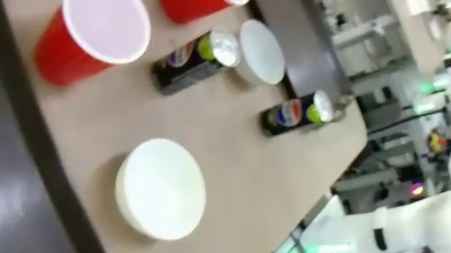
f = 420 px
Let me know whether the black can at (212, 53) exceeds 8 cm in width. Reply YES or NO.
NO
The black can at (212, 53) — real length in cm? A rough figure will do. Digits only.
12
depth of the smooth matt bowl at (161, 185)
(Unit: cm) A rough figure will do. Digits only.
45
